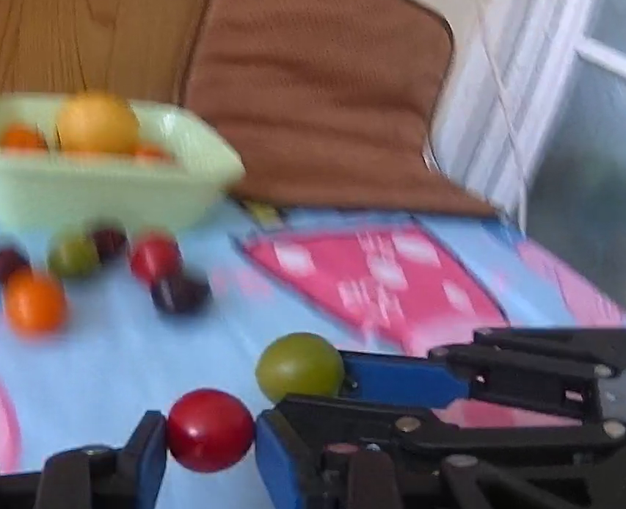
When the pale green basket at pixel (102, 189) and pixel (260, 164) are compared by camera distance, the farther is pixel (260, 164).
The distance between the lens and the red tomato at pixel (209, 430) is 13 cm.
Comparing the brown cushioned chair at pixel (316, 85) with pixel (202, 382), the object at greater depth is the brown cushioned chair at pixel (316, 85).
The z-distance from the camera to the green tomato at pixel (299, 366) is 18 cm.
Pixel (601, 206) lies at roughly 63 cm from the camera.
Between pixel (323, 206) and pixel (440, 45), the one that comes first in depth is pixel (323, 206).
